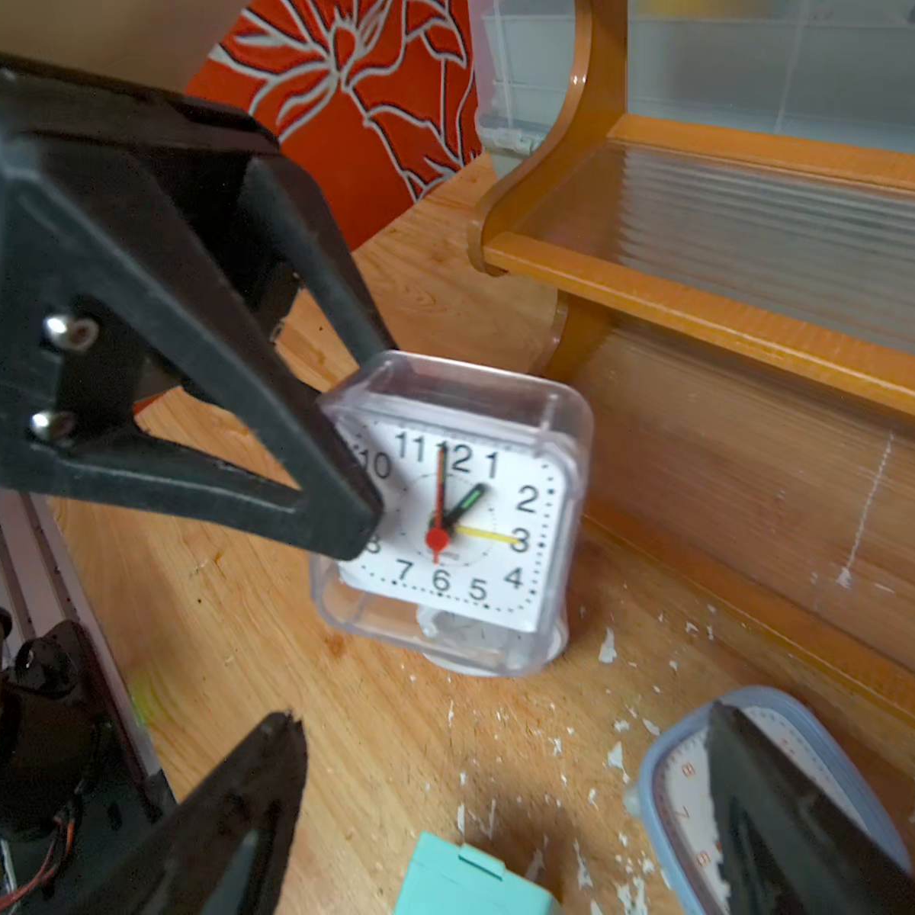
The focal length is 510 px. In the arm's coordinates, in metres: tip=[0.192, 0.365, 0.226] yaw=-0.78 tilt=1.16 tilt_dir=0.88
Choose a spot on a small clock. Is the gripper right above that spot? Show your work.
Small clock: at (468, 443)
Spot straight below the gripper: (587, 837)
Error right in the picture ≈ -0.003 m
Error up in the picture ≈ 0.049 m
Picture right, in the arm's axes = (cos(yaw), sin(yaw)) = (cos(-0.78), sin(-0.78)) = (0.711, -0.703)
Picture up, in the arm's axes = (-sin(yaw), cos(yaw)) = (0.703, 0.711)
Move = error right · picture right + error up · picture up = -0.003 · (0.711, -0.703) + 0.049 · (0.703, 0.711) = (0.032, 0.037) m
Goal = tip + move = (0.192, 0.365) + (0.032, 0.037) = (0.224, 0.402) m
Length of the move = √(0.032² + 0.037²) = 0.049 m
Lined up (within 0.02 m)? 0.049 ≥ 0.02, so no
